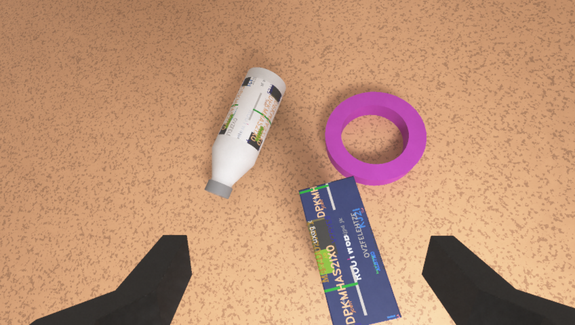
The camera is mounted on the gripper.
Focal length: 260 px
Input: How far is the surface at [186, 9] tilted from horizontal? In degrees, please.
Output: 0
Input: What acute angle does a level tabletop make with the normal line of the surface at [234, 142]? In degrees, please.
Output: 75
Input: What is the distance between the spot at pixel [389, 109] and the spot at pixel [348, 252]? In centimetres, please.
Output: 21
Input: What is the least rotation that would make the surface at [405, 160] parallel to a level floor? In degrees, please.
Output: 0
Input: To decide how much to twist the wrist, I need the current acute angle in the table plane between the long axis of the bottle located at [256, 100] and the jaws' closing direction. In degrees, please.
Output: 70
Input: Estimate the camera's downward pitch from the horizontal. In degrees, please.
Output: 69
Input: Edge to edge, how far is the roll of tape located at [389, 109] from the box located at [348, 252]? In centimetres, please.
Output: 3
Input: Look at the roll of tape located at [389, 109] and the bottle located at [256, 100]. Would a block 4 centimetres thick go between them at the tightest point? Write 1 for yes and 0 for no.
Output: 1
